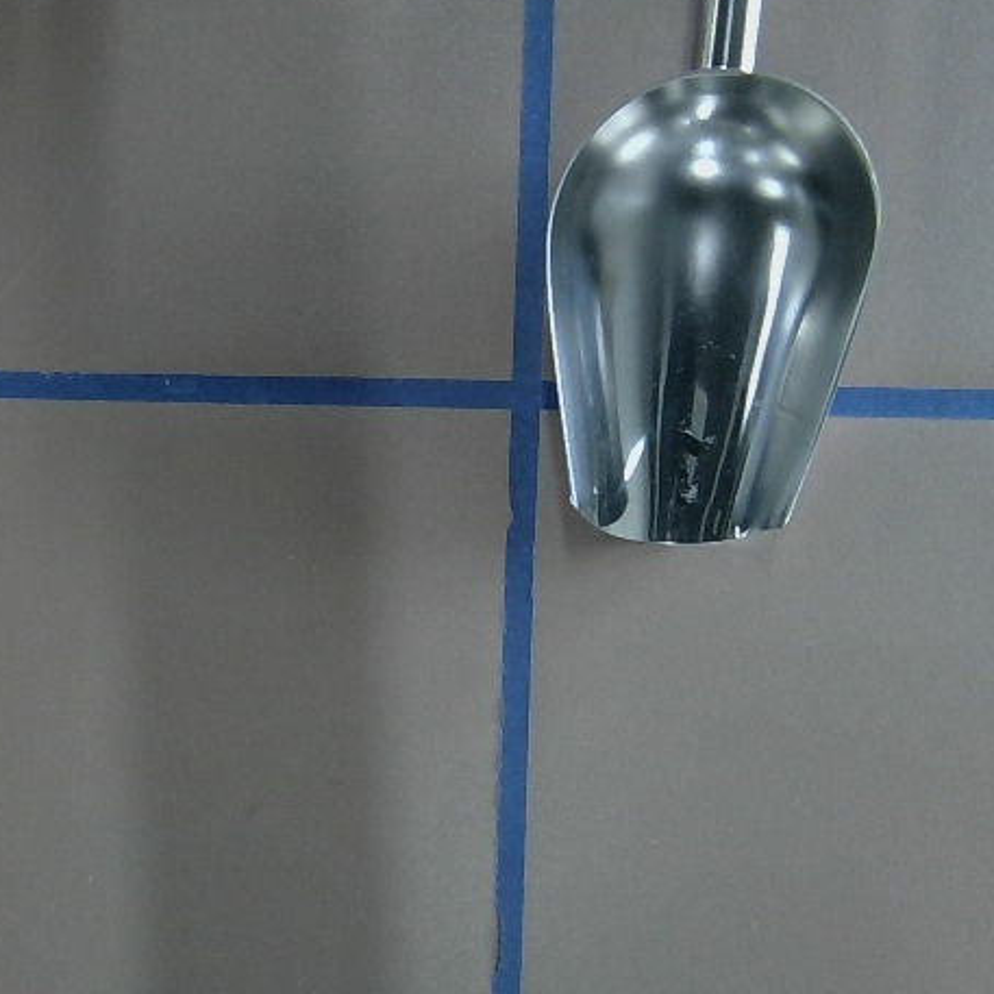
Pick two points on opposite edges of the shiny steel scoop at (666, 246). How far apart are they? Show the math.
Actual size ≈ 9.6 cm
Edges: (547, 246), (875, 246)
Apparent size = 875 - 547 = 328 px
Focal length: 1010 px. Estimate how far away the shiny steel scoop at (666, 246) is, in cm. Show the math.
Distance = focal length * actual size / apparent size = 1010 * 9.6 / 328 = 29.6 cm
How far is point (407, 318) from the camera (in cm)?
35.0
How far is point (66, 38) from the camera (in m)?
0.355
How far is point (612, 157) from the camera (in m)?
0.302
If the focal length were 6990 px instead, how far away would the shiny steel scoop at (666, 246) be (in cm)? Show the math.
Distance = focal length * actual size / apparent size = 6990 * 9.6 / 328 = 204.6 cm
